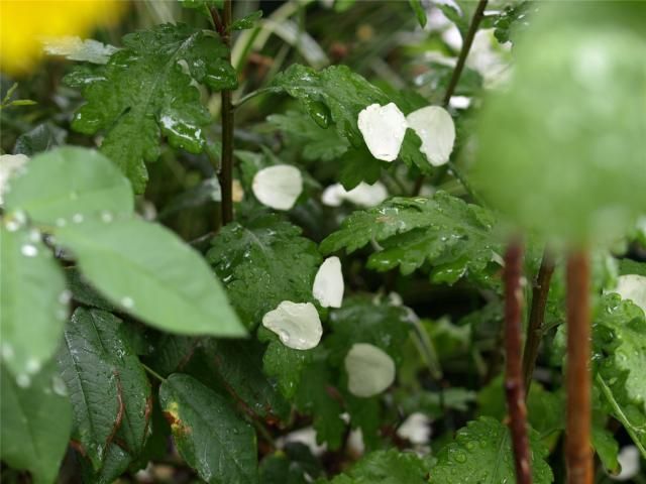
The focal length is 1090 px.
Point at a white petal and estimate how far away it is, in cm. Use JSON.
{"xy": [295, 325], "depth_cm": 37.8}
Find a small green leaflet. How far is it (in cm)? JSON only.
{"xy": [151, 275], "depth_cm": 25.7}
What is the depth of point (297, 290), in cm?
38.6
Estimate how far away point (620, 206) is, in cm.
23.3
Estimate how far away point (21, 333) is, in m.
0.254
